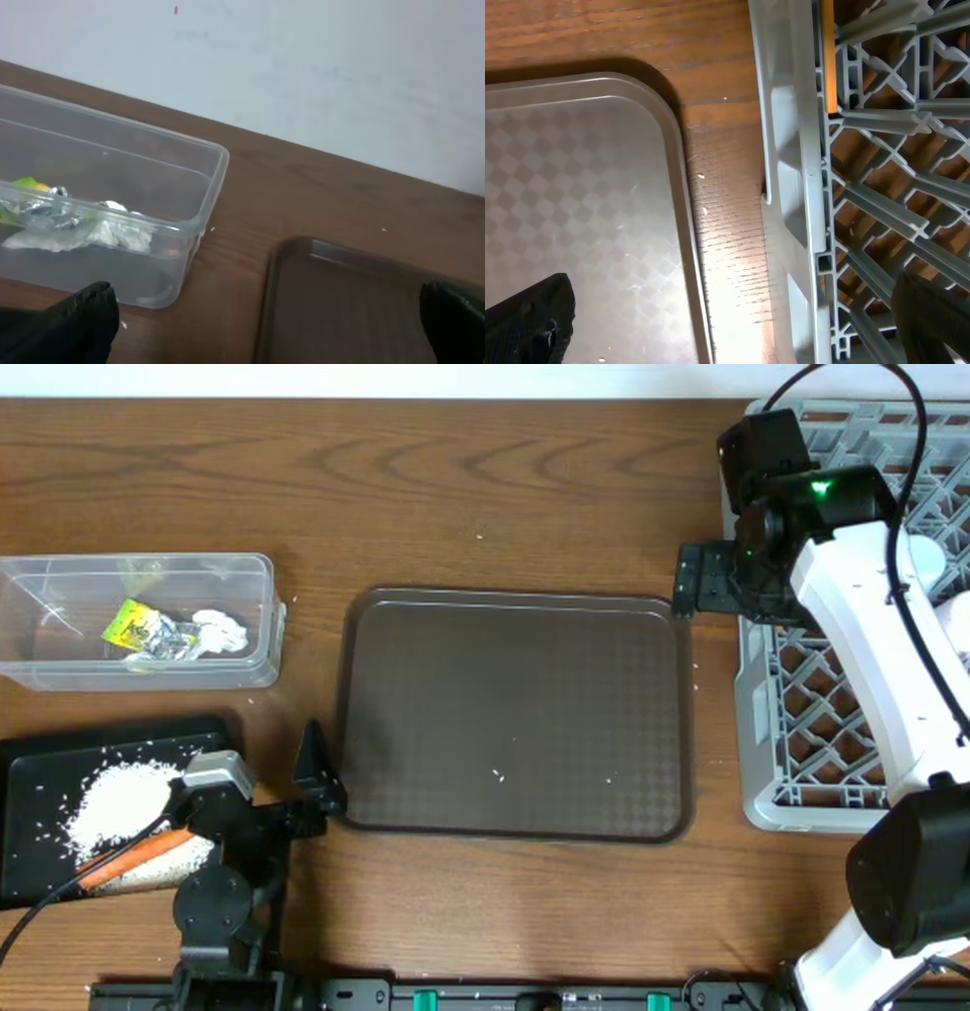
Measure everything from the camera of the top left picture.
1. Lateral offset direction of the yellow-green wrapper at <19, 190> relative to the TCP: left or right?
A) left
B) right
A) left
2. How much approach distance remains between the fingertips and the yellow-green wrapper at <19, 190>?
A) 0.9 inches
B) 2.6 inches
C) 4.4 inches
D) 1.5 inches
C) 4.4 inches
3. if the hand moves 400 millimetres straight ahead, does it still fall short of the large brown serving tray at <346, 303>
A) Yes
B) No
B) No
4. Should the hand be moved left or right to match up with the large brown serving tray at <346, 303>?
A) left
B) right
B) right
